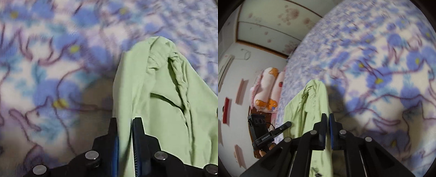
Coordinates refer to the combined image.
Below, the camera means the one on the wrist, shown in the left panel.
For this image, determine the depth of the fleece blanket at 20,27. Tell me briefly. Around 6.7 inches.
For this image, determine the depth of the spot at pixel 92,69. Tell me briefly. Around 8.0 inches.
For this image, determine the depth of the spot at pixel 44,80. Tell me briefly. Around 6.6 inches.
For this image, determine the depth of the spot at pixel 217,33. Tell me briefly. Around 19.8 inches.
